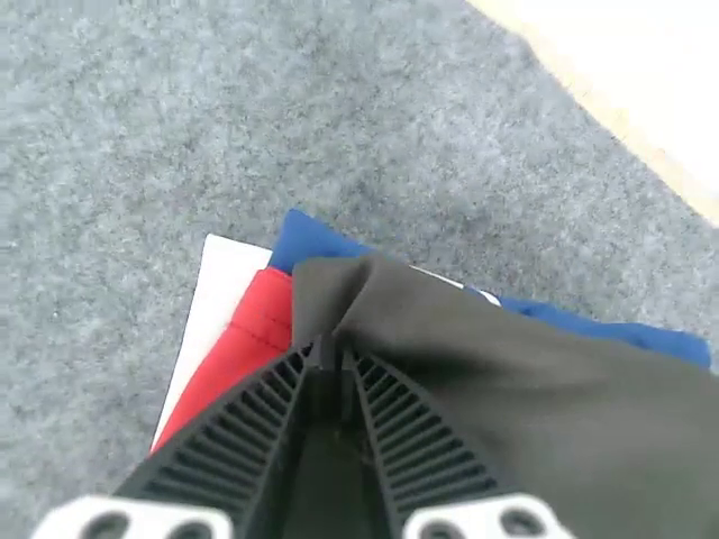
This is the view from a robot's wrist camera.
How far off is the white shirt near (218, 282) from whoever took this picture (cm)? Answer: 17.7 cm
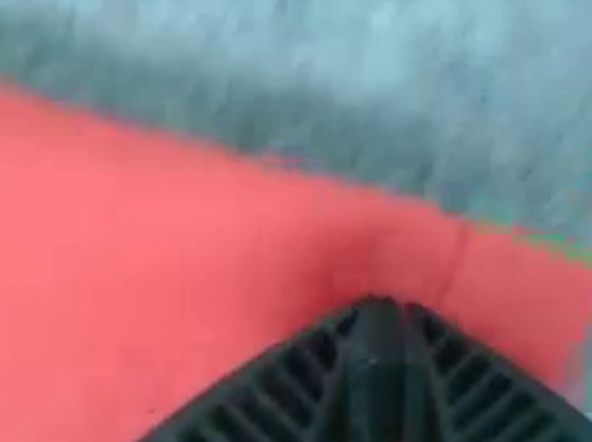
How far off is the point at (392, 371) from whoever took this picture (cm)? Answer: 12.2 cm
